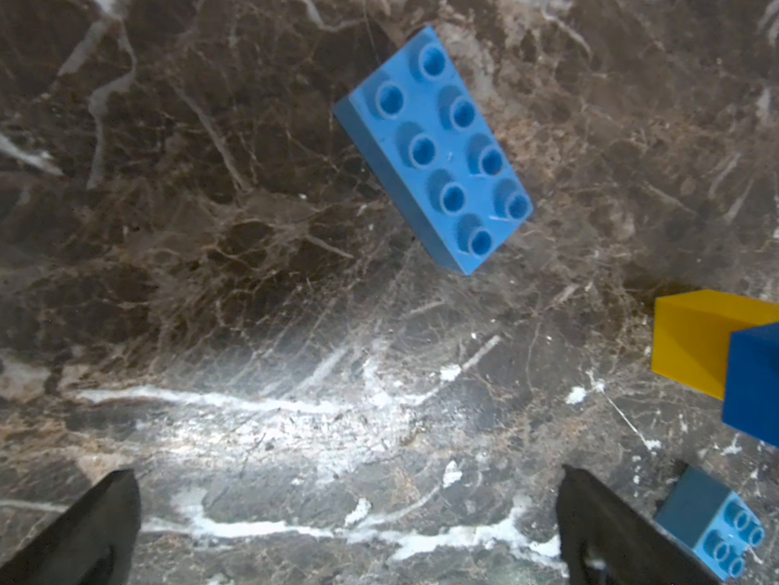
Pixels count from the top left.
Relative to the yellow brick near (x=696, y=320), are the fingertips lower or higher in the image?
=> Lower.
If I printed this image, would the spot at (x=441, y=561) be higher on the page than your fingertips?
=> No.
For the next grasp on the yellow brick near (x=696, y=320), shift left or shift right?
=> Right.
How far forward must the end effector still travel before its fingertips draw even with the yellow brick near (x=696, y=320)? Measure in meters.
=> Around 0.077 meters.
